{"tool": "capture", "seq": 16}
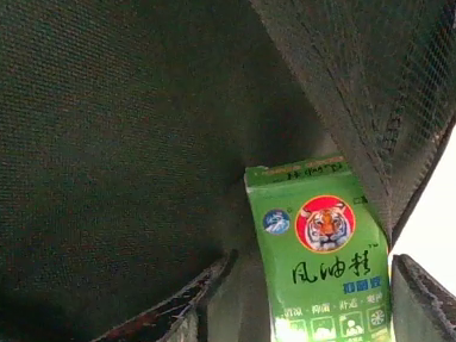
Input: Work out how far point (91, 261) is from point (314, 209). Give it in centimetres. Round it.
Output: About 5 centimetres
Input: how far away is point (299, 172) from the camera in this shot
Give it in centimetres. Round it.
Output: About 13 centimetres
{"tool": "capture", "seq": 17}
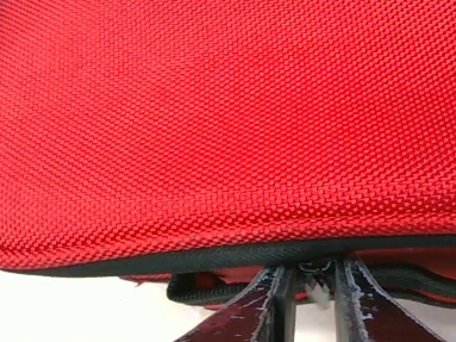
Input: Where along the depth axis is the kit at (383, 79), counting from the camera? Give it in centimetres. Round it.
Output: About 13 centimetres
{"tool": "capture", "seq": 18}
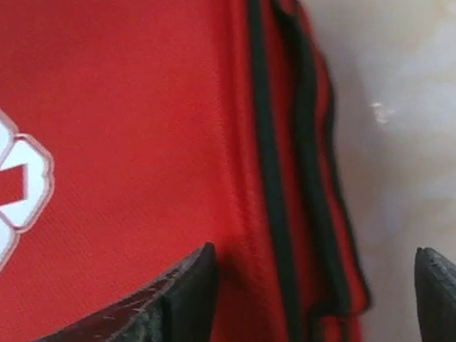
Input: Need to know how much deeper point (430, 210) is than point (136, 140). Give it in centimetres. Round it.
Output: About 3 centimetres
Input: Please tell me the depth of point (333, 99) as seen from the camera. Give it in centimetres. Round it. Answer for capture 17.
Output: About 13 centimetres
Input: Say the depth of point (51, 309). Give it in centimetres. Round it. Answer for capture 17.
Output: About 26 centimetres
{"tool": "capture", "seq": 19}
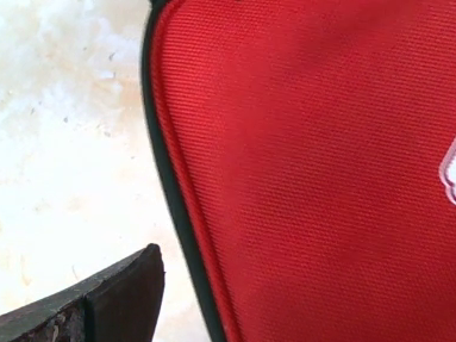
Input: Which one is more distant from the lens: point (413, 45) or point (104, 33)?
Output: Point (104, 33)
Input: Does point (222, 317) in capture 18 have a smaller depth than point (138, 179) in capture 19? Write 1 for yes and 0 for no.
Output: 1
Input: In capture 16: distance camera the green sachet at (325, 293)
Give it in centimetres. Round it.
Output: About 13 centimetres
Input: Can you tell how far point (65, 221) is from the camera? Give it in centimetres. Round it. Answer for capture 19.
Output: About 32 centimetres
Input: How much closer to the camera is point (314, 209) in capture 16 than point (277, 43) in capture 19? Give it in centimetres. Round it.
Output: 7 centimetres
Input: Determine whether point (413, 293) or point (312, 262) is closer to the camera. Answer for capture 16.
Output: Point (413, 293)
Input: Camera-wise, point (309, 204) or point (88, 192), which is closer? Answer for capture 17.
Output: Point (309, 204)
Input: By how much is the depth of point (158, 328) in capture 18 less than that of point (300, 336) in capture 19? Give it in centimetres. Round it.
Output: 8 centimetres
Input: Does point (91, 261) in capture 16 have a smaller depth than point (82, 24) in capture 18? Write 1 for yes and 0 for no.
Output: 1
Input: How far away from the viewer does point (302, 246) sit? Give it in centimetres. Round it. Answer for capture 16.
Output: About 13 centimetres
